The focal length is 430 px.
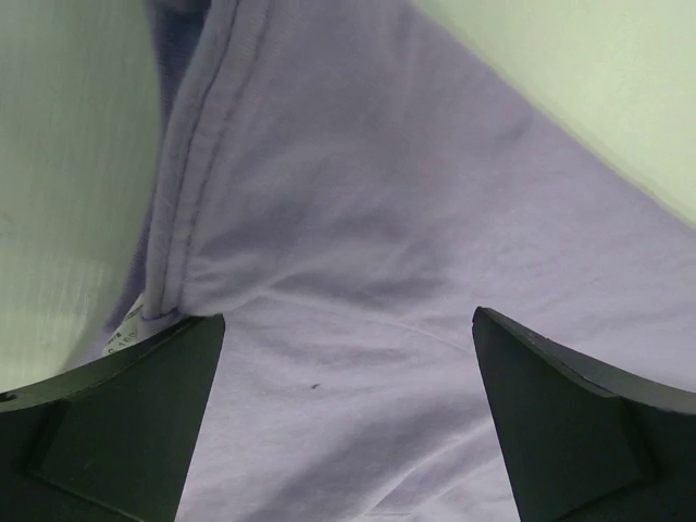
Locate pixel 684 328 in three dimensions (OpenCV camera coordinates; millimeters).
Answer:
(195, 32, 240)

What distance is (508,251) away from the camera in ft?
0.566

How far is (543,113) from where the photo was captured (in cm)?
14.1

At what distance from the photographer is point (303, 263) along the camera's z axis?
0.149 m

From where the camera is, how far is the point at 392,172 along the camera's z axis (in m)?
0.141

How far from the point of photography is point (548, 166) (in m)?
0.154

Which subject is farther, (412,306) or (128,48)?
(412,306)

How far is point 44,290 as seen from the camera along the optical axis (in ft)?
0.432

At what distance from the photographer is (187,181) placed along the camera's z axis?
0.402ft

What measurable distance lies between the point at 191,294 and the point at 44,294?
0.044 meters

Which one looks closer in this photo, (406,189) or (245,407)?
(406,189)

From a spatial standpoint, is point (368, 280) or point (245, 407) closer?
point (368, 280)

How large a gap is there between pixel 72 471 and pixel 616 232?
0.664ft

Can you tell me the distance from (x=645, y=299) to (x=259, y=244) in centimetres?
19.7

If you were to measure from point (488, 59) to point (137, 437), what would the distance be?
138 millimetres

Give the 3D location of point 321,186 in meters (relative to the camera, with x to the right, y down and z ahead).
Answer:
(-0.008, -0.027, 0.138)

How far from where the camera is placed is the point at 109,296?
5.47 inches

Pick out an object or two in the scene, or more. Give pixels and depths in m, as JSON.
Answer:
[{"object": "lavender t-shirt", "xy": [381, 272], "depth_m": 0.162}]
